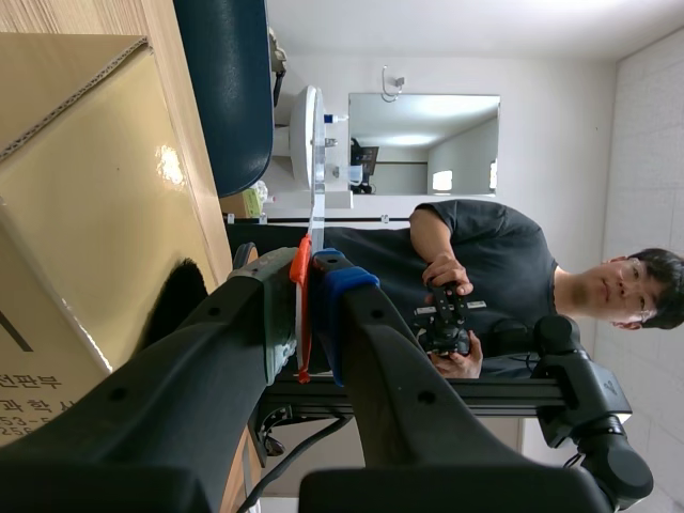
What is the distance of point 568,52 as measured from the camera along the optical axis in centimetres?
243.1

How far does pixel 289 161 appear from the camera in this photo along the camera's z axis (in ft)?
8.37

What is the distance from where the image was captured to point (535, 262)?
1066 mm

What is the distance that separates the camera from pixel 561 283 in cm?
108.2

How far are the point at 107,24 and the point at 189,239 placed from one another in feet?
0.73

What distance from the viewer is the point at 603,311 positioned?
101.9 centimetres

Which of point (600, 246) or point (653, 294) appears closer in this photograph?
point (653, 294)

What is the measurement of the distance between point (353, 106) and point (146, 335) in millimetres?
2761

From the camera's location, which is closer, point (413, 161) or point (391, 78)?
point (391, 78)

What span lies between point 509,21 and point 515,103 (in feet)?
1.91

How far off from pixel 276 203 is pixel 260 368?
2.53m

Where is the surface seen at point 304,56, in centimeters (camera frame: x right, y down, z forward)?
(-27.4, -122.8, 257.2)

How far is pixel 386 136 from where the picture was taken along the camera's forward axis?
3169mm

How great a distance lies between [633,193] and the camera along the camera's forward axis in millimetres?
2395

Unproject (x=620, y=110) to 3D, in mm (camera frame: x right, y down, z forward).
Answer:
(1643, -869, 2491)

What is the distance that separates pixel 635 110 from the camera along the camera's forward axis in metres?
2.37

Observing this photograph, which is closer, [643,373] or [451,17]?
[451,17]

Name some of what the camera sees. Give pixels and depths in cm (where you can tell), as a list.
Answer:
- box (97, 192): 12.4 cm
- person (470, 268)
